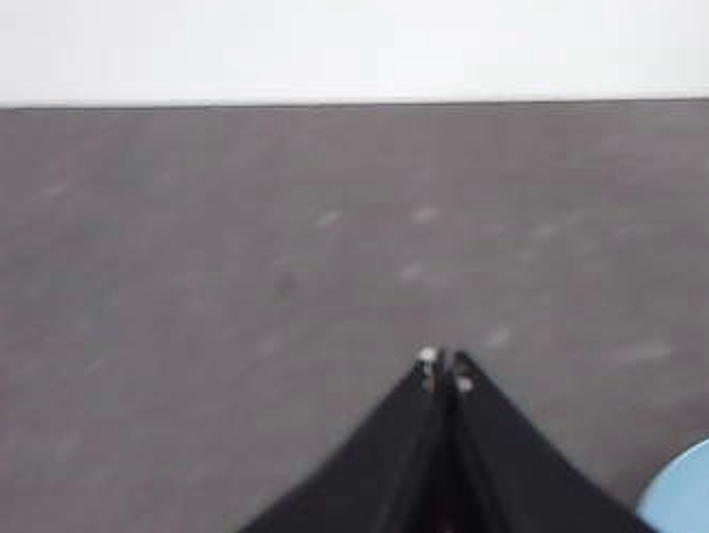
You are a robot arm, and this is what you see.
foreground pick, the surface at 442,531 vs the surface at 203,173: the surface at 442,531
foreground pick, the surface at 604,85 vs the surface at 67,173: the surface at 67,173
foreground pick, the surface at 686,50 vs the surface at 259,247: the surface at 259,247
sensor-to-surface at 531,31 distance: 798 mm
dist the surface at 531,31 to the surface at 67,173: 382 mm
